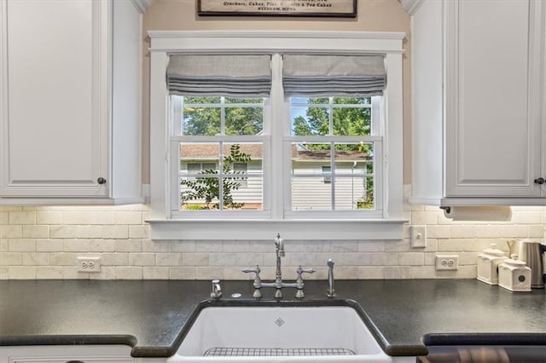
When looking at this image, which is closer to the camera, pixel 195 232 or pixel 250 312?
pixel 250 312

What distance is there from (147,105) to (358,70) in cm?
126

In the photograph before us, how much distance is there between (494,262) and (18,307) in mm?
2384

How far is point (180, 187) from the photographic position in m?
2.07

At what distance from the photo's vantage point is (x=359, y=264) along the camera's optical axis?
6.59 feet

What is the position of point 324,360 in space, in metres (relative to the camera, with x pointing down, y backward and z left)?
(0.62, -1.18, -0.18)

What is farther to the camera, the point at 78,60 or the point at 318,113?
the point at 318,113

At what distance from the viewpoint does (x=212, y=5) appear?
2.01m

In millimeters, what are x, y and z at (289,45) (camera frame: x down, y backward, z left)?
(-787, -1983, -96)

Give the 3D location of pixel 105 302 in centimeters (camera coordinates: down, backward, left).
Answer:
(57, -161, 79)

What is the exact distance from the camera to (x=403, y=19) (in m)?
2.03

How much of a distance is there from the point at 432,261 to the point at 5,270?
2479 millimetres

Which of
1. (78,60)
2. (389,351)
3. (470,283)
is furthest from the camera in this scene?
(470,283)

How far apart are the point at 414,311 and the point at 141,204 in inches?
60.3

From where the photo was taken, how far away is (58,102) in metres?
1.62

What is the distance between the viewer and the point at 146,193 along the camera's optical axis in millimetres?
1997

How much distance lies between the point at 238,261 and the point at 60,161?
3.45ft

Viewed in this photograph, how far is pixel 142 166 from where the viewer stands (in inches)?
79.1

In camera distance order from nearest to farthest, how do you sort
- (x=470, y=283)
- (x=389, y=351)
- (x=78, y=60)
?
(x=389, y=351) < (x=78, y=60) < (x=470, y=283)

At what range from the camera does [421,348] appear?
1.19m

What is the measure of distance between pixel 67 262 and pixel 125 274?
34cm

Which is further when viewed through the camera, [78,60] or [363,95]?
[363,95]

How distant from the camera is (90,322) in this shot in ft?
4.51
